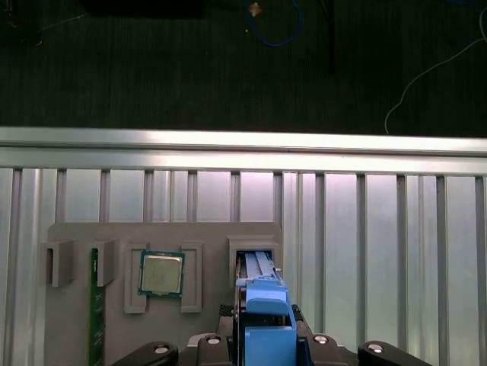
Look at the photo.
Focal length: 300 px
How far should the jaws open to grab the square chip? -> Just about 1.4 in.
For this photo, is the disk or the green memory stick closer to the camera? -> It looks like the disk is nearer.
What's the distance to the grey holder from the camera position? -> The camera is 10.6 in from the grey holder.
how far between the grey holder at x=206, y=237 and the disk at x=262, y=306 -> Close to 5.9 in.
